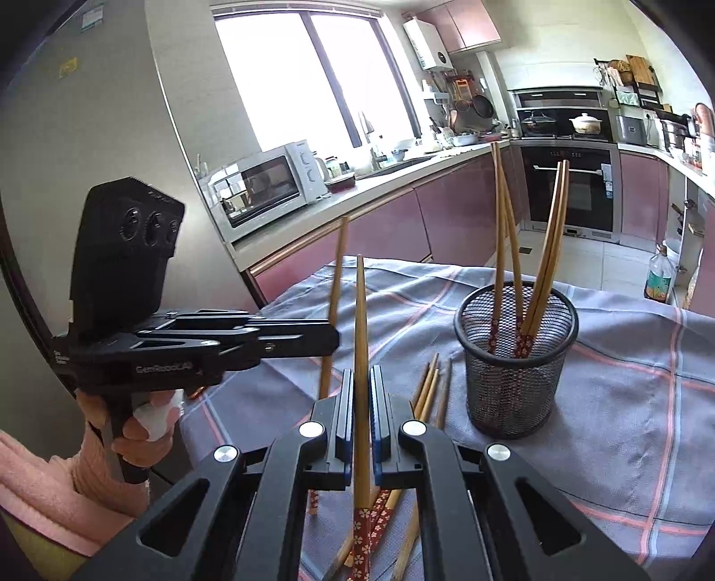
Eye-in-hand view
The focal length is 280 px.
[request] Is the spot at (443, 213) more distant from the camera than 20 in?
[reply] yes
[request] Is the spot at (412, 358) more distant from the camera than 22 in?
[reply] no
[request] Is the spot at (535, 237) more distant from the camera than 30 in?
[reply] yes
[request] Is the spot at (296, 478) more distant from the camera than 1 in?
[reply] yes
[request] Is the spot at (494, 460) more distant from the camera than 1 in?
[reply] yes
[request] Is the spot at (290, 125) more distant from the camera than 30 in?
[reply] yes
